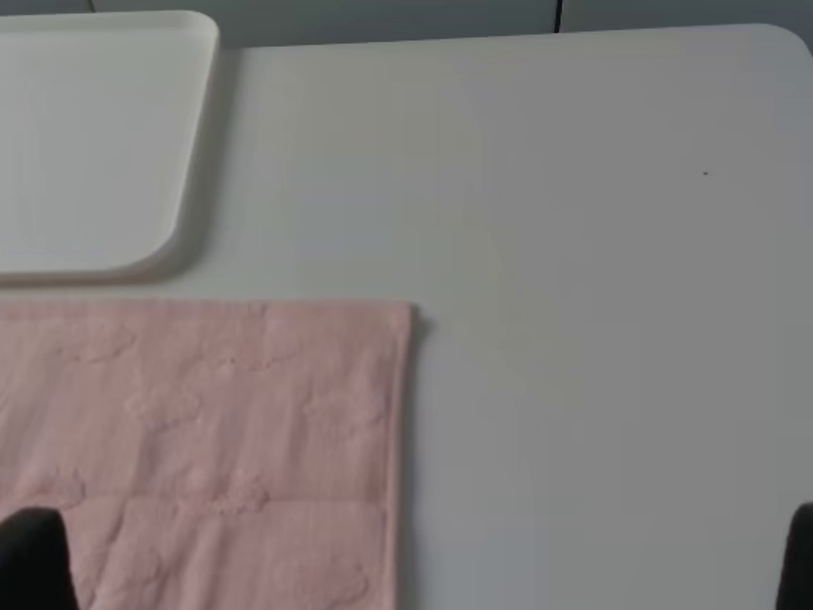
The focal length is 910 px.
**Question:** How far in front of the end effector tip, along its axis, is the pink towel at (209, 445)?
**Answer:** 26 cm

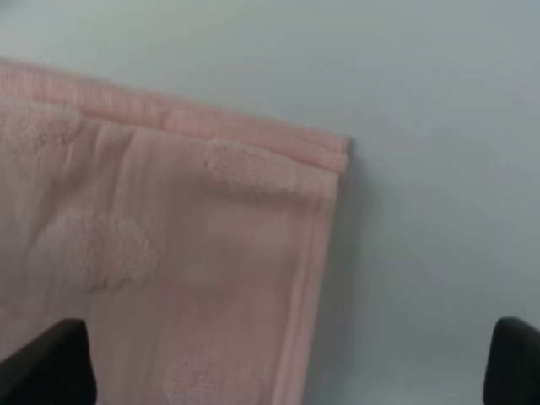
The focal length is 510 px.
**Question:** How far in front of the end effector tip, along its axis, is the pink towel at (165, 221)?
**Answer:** 9 cm

